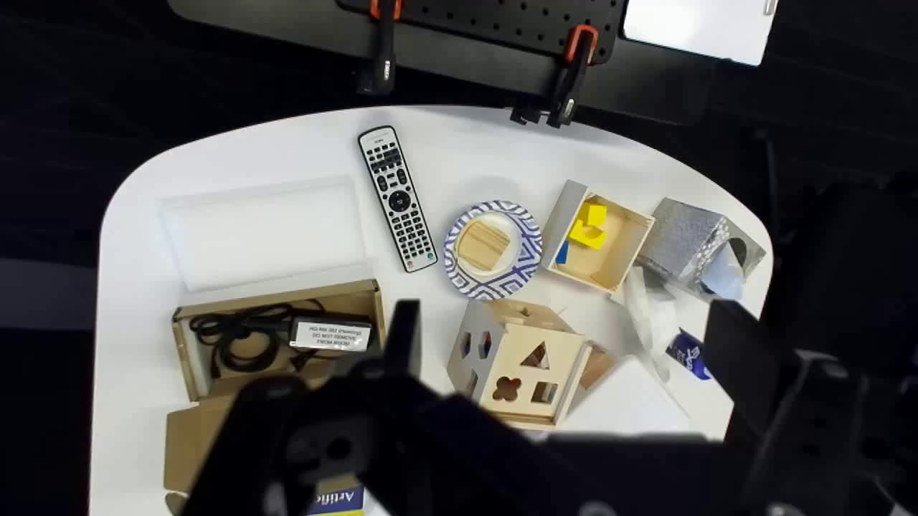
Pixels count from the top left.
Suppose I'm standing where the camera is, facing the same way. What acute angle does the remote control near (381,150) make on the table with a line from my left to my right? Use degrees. 73°
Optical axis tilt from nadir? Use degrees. 24°
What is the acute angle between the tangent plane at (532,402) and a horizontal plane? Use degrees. 7°
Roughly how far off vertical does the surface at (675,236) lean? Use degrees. 2°
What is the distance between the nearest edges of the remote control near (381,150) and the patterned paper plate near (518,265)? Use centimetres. 0.9 cm
